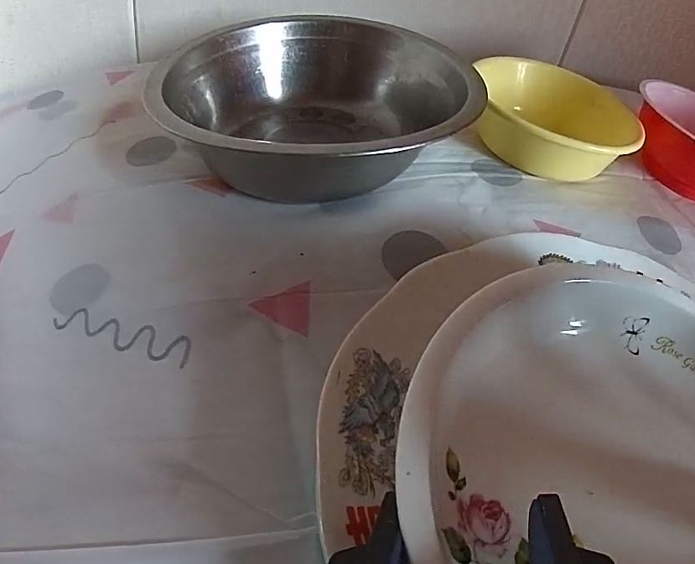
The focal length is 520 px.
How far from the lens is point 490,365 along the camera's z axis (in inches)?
5.56

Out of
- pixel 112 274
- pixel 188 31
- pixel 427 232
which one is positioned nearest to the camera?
pixel 112 274

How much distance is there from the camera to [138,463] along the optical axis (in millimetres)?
161

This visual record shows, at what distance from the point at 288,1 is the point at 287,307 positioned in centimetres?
29.2

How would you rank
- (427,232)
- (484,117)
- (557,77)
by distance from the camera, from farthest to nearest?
(557,77), (484,117), (427,232)

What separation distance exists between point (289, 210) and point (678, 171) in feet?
0.832

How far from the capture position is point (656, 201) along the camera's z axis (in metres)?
0.290

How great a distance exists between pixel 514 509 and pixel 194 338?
134 millimetres

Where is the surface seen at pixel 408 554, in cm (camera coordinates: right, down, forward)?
(1.1, 5.4, 9.2)

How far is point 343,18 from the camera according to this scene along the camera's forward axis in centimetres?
30.2

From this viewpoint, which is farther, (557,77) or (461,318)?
(557,77)

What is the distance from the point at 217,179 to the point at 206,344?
10.5 cm

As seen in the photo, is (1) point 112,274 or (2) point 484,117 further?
(2) point 484,117

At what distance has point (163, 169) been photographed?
27.1 centimetres

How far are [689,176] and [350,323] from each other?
256 millimetres

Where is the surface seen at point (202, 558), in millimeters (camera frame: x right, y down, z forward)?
(-50, 82, 141)

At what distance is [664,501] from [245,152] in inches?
7.73

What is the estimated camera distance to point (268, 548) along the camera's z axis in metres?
0.144

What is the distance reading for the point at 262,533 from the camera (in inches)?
5.80

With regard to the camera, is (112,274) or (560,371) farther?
(112,274)

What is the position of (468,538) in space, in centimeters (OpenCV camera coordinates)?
(2.7, 6.1, 10.9)

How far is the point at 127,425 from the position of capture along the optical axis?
0.560 ft

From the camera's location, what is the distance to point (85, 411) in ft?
0.569
